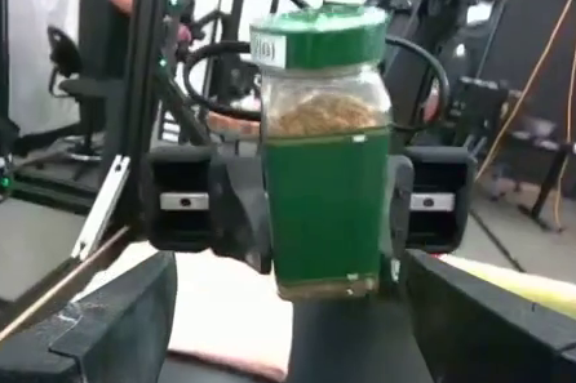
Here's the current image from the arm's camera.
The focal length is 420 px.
Q: Check the distance from my fingertips to the jar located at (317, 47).
A: ~7.0 cm
Q: right shift needed to reach the cloth located at (233, 317)? Yes or no?
A: No
Q: How far is the cloth located at (233, 317) from me, looking through this camera?
A: ~45.3 cm
Q: How much should the hand move up or down, in its own frame, to line up with the cloth located at (233, 317)?
A: Down 21.9 cm
